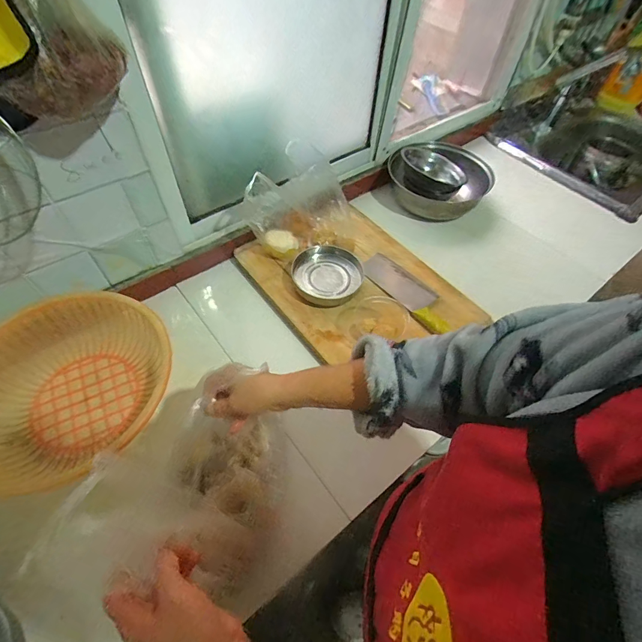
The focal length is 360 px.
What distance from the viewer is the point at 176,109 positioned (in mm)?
587

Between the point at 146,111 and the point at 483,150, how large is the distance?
900 millimetres

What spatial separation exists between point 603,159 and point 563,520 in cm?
118.8

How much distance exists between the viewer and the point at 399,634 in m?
0.274

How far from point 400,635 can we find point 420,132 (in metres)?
1.166

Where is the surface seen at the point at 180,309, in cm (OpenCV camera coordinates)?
(-29.6, -2.5, 76.8)

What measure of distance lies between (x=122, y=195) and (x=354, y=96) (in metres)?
0.589

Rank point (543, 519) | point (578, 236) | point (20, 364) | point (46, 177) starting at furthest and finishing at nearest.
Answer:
1. point (578, 236)
2. point (20, 364)
3. point (46, 177)
4. point (543, 519)

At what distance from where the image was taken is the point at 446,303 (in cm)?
75.5

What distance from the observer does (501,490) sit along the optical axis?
9.33 inches

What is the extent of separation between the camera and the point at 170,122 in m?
0.595

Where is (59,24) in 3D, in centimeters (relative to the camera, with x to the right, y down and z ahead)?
(-27.1, -30.7, 37.8)

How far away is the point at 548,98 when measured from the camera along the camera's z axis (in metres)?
1.233

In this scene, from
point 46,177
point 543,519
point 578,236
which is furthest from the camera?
point 578,236

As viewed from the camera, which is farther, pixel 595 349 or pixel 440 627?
pixel 595 349

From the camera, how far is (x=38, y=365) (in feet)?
2.152

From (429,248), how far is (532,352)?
645mm

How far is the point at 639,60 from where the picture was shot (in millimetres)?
1078

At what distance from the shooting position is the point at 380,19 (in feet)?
2.082

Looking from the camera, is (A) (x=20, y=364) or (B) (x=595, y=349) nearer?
(B) (x=595, y=349)

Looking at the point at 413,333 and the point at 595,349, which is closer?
the point at 595,349

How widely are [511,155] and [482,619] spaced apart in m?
1.203

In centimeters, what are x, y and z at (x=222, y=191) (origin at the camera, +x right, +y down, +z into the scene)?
(-19.9, -26.1, 73.4)
